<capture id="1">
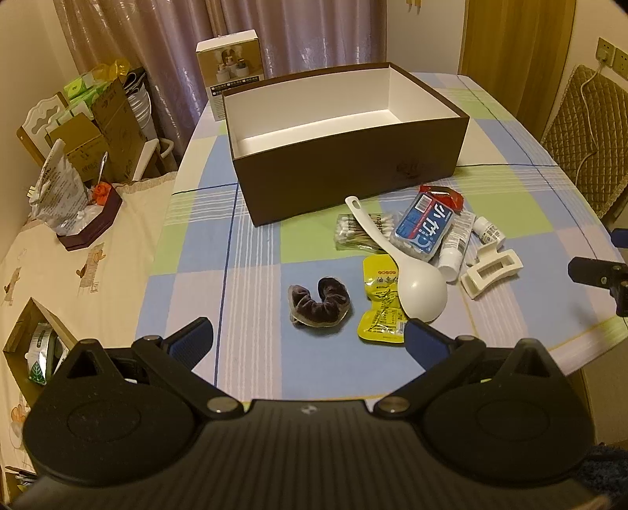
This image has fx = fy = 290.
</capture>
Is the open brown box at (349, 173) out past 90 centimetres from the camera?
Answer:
no
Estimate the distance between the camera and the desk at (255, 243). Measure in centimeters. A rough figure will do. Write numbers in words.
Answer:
thirty-nine centimetres
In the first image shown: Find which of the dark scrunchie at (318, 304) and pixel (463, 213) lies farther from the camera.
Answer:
pixel (463, 213)
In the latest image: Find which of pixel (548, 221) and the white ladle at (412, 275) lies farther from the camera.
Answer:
pixel (548, 221)
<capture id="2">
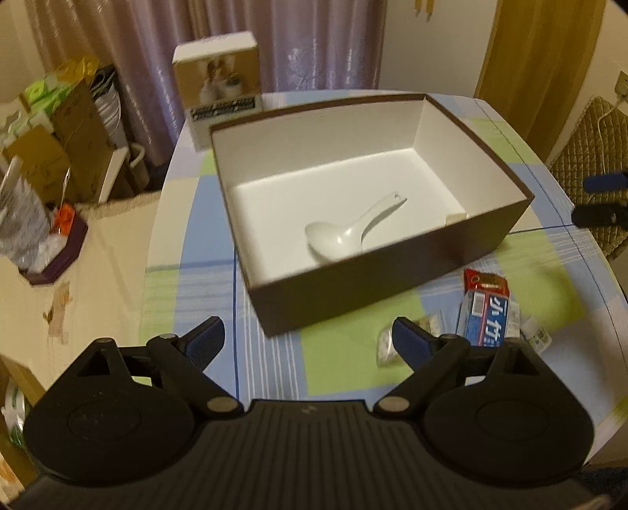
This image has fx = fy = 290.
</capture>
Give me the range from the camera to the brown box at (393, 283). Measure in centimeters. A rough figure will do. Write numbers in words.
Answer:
thirty centimetres
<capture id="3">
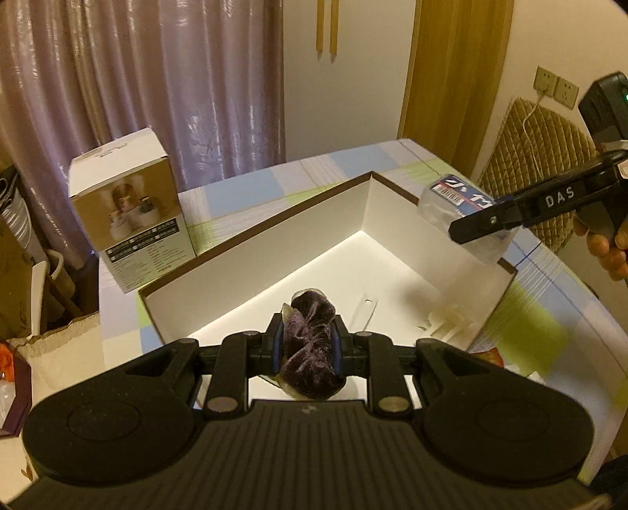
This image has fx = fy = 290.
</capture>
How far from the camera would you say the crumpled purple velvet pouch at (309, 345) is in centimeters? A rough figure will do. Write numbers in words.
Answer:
thirteen centimetres
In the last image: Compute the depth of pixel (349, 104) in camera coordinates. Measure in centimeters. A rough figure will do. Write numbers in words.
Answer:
eighty-nine centimetres
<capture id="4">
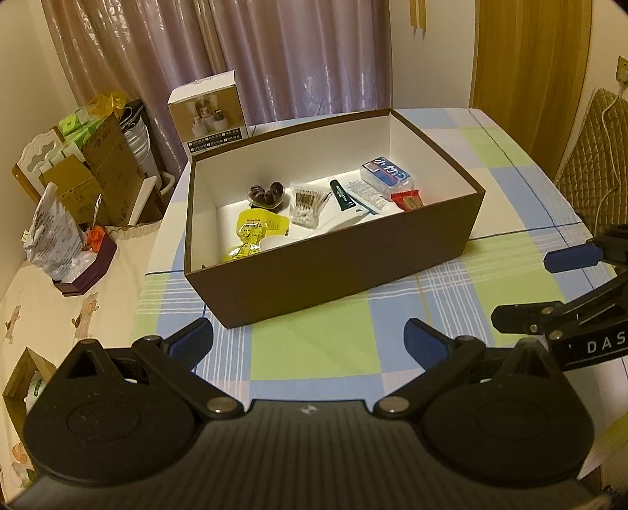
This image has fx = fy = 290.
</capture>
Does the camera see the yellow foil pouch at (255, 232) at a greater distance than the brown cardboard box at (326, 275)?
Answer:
yes
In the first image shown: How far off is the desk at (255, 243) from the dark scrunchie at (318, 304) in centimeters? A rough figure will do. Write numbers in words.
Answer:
fifteen centimetres
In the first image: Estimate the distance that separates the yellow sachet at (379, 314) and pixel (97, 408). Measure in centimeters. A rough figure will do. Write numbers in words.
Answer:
twenty-eight centimetres
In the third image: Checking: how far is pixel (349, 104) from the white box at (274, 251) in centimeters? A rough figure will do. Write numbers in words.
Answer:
seventy-four centimetres
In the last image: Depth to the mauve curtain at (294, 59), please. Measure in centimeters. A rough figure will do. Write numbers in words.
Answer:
one hundred thirty centimetres
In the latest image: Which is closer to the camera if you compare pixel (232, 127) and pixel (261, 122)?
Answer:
pixel (232, 127)
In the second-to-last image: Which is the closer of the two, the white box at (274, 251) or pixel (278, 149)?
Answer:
the white box at (274, 251)
